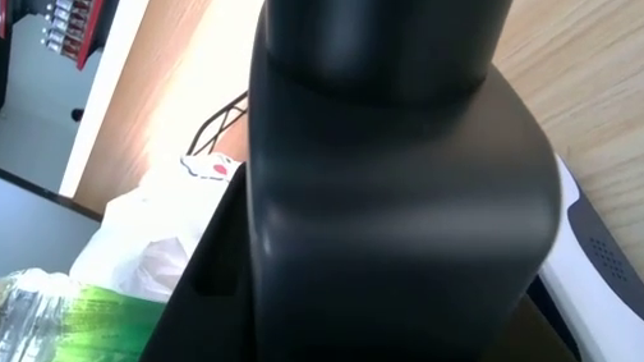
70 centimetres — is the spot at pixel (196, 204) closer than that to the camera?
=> yes
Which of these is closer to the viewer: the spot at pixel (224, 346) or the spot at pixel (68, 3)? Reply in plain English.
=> I'd say the spot at pixel (224, 346).
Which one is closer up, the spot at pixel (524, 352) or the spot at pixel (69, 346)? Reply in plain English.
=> Looks like the spot at pixel (524, 352).
